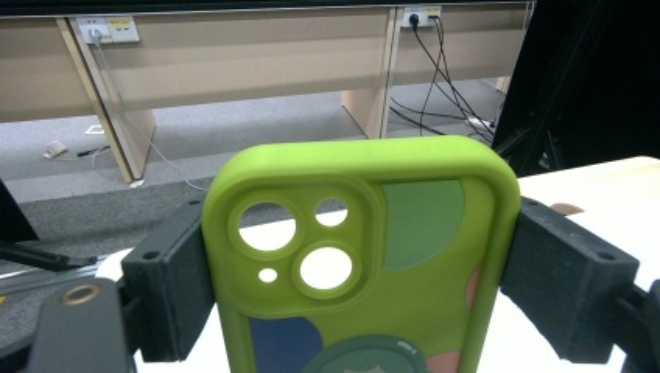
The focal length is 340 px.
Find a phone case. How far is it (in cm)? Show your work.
Location: (393, 316)
Endpoints: (207, 254), (506, 254)
Size in pixels = 506 - 207 = 299 px
Real size ≈ 7.2 cm
Distance from the camera = focal length × real size / size in pixels = 340 × 7.2 / 299 = 8.2 cm
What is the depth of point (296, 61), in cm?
148.1
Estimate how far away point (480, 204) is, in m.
0.078
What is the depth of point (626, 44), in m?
1.052
